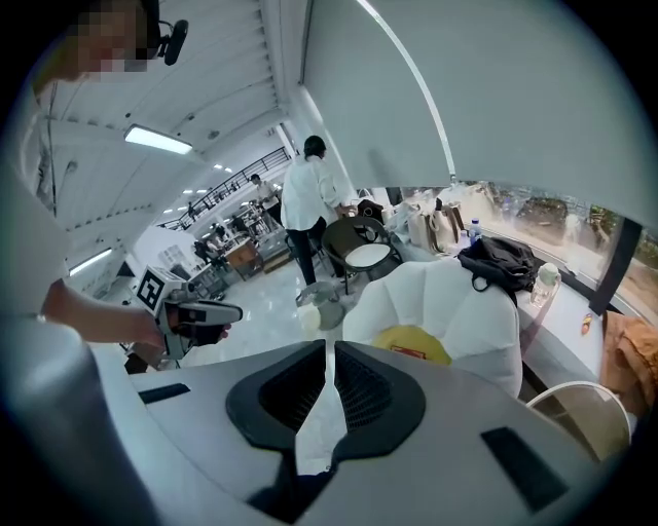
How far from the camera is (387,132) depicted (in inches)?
35.19

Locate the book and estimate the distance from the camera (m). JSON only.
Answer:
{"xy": [415, 352], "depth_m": 0.603}

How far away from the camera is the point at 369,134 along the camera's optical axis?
3.579ft

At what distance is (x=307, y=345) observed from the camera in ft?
0.322

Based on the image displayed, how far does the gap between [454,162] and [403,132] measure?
0.419 metres

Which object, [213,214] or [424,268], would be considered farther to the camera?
[213,214]

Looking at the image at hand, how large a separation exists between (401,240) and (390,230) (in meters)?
0.160

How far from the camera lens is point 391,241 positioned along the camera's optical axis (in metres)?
1.267

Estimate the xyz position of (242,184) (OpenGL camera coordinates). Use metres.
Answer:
(-2.036, 1.913, -3.122)

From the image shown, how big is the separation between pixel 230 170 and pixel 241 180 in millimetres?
385

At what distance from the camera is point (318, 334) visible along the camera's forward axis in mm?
1287

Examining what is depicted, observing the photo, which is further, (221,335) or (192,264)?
(192,264)

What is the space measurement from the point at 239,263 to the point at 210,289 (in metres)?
1.264

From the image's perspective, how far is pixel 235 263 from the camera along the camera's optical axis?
10.510ft

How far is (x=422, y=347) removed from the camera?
2.099 feet

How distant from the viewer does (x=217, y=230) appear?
337.3cm

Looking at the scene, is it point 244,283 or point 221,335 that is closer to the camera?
point 221,335

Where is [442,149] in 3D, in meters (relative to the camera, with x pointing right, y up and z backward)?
(0.601, 0.617, -0.598)
